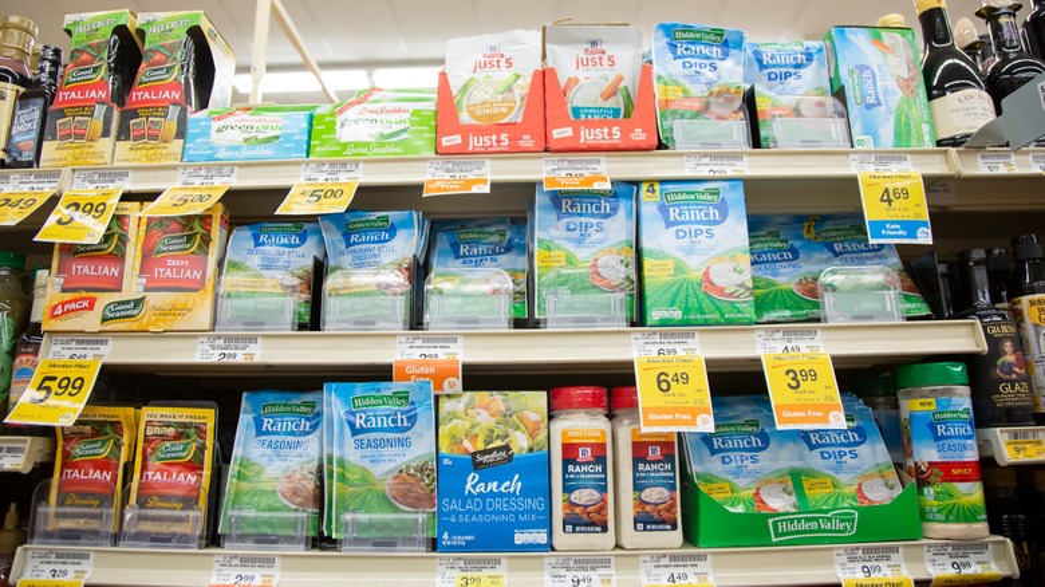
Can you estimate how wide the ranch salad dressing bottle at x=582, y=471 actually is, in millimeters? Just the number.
52

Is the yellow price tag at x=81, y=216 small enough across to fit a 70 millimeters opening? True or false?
true

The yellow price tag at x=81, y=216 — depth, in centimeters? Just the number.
67.5

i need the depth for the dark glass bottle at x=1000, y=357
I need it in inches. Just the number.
25.5

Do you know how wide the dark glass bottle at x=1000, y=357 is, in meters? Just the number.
0.052

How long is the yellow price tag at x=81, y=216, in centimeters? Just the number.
9.4

